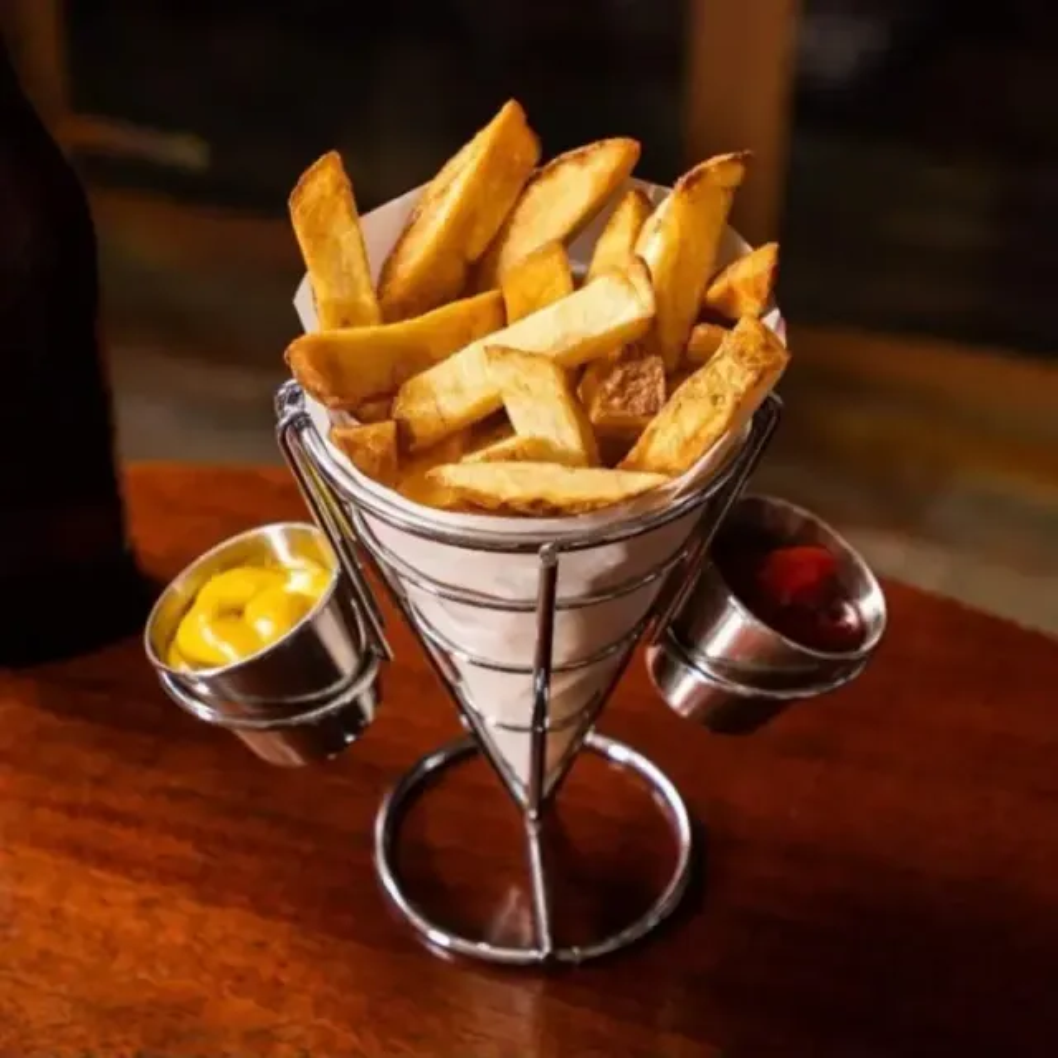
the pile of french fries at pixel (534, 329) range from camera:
58 centimeters
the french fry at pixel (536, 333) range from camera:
58 centimeters
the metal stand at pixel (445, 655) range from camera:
63 centimeters
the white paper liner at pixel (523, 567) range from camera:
58 centimeters
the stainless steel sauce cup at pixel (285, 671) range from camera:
65 centimeters
